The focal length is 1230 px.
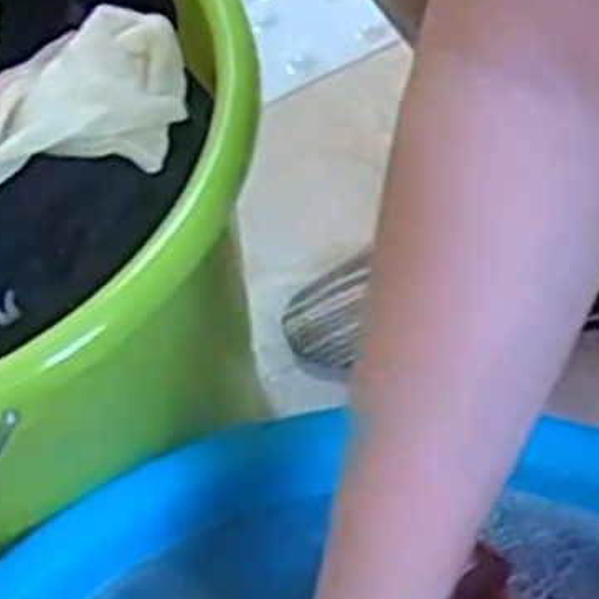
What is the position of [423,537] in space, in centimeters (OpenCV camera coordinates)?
(4.0, 7.7, 39.1)

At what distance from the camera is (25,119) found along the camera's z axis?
47.2 centimetres

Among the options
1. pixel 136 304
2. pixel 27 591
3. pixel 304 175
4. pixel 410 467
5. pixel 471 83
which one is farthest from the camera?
pixel 304 175

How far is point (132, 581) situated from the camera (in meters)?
0.562

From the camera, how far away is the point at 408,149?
1.194ft

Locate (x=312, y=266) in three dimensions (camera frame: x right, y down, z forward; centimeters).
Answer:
(0.9, -2.2, 82.5)

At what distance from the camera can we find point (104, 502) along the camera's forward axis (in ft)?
1.828

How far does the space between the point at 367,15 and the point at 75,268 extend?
54.9cm

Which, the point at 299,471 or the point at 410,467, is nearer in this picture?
the point at 410,467

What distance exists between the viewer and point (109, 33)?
1.638 ft

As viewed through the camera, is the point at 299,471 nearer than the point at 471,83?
No

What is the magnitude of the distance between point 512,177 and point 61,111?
0.642ft

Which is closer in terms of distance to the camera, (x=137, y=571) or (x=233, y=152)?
(x=233, y=152)

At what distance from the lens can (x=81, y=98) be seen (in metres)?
0.474

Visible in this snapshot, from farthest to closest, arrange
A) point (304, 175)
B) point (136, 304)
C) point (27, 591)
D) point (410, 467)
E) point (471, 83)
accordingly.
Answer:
point (304, 175), point (27, 591), point (136, 304), point (410, 467), point (471, 83)

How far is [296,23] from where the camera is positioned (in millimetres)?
962

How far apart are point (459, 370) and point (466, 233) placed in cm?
4.4

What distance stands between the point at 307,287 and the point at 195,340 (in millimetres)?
240

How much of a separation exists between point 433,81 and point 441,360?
0.084m

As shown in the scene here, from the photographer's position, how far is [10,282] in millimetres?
489

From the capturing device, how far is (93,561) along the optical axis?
1.824ft

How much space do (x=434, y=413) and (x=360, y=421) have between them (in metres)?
0.027

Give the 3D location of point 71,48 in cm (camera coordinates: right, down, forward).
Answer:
(-8.7, -9.7, 48.8)
